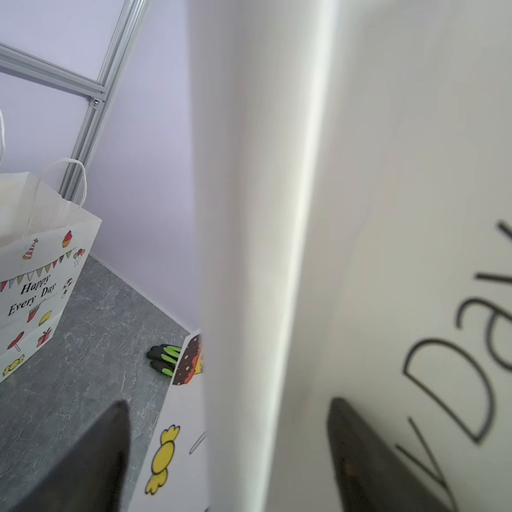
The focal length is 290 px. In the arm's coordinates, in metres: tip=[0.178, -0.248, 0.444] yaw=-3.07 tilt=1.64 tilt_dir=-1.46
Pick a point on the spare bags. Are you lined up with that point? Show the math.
Spare bags: at (10, 248)
Spot straight below the gripper: below the image
Error right in the image ≈ -0.198 m
Error up in the image ≈ 0.244 m
Image right, in the arm's axes = (cos(yaw), sin(yaw)) = (cos(-3.07), sin(-3.07)) = (-0.997, -0.072)
Image up, in the arm's axes = (-sin(yaw), cos(yaw)) = (0.072, -0.997)
Move = error right × image right + error up × image up = -0.198 × (-0.997, -0.072) + 0.244 × (0.072, -0.997) = (0.215, -0.229) m
Goal = tip + move = (0.178, -0.248) + (0.215, -0.229) = (0.393, -0.477) m
Distance to move = √(0.215² + (-0.229)²) = 0.314 m
Lined up (within 0.02 m)? 0.314 ≥ 0.02, so no
